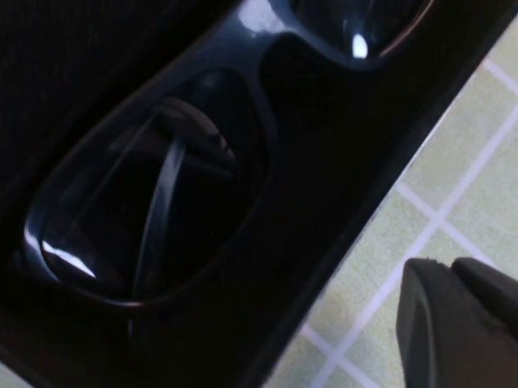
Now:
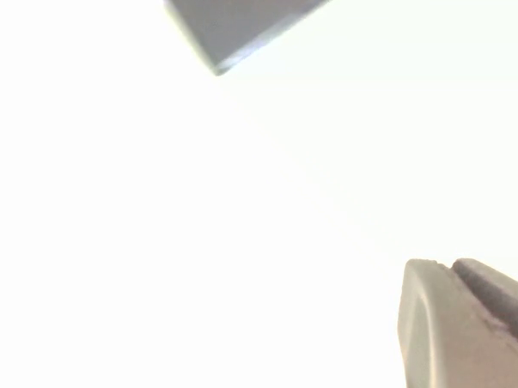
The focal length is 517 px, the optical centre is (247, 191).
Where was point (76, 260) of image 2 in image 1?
out of view
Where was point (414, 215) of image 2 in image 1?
out of view
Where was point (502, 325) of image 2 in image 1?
on the gripper
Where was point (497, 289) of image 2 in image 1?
on the gripper
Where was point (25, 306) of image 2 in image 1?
out of view
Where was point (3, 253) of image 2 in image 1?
out of view
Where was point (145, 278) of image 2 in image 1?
out of view
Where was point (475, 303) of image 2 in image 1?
on the gripper
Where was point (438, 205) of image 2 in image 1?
out of view
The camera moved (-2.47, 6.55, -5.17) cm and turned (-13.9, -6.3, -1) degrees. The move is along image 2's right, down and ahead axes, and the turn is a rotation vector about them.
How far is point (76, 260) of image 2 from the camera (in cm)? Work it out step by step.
Same point in image 1: out of view, so can't triangulate
Depth by eye: about 20.6 cm
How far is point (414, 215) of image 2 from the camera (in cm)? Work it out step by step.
Same point in image 1: out of view, so can't triangulate
Depth by eye: about 20.8 cm
